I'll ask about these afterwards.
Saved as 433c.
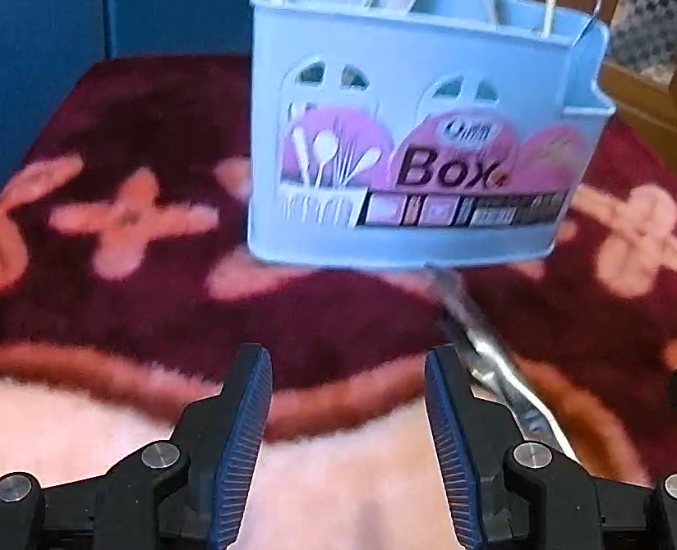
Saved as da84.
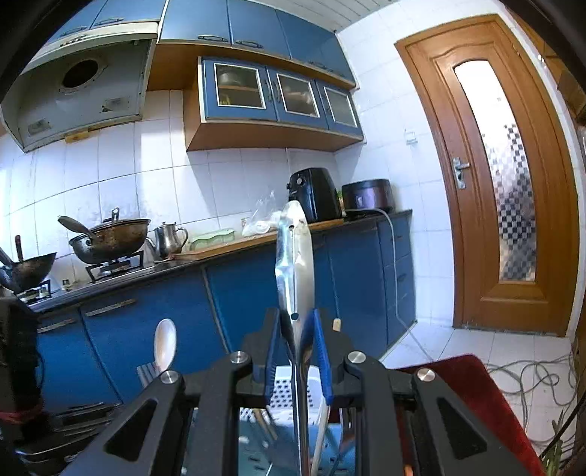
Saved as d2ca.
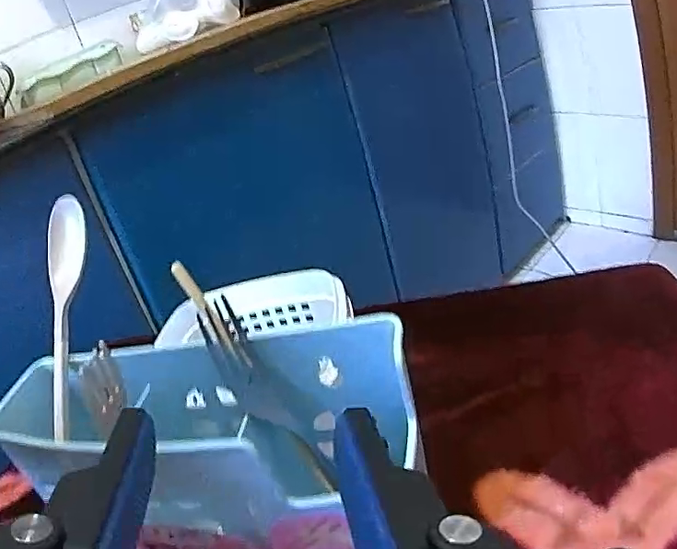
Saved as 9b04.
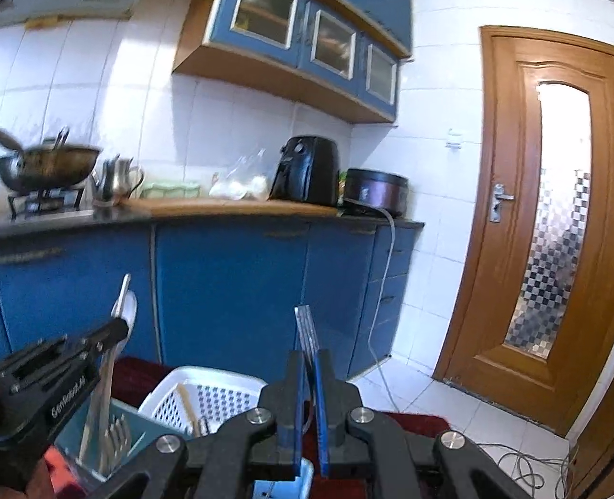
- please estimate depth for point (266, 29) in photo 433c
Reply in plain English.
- Looks like 18.8 cm.
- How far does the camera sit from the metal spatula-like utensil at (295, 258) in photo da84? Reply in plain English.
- Estimated at 13.5 cm.
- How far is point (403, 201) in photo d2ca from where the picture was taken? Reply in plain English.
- Point (403, 201) in photo d2ca sits about 107.9 cm away.
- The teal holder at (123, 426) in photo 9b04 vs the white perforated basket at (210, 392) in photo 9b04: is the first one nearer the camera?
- yes
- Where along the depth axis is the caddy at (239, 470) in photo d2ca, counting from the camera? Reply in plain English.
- 19.0 cm or so.
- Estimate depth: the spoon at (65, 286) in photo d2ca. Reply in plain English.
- It's 27.0 cm away.
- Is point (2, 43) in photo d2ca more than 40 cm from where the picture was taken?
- yes
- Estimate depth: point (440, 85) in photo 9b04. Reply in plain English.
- Close to 126.1 cm.
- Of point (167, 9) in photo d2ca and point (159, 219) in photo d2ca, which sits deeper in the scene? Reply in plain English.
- Farther: point (167, 9) in photo d2ca
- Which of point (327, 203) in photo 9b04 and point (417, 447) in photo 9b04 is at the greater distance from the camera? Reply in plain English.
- I think point (327, 203) in photo 9b04.
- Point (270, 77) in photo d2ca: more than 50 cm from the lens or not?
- yes
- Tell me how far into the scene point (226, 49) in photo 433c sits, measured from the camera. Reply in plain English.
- 80.3 cm.
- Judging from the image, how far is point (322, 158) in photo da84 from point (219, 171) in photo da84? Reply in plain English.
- Around 79.0 cm, point to point.
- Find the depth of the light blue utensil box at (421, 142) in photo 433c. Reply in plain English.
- Maybe 22.1 cm.
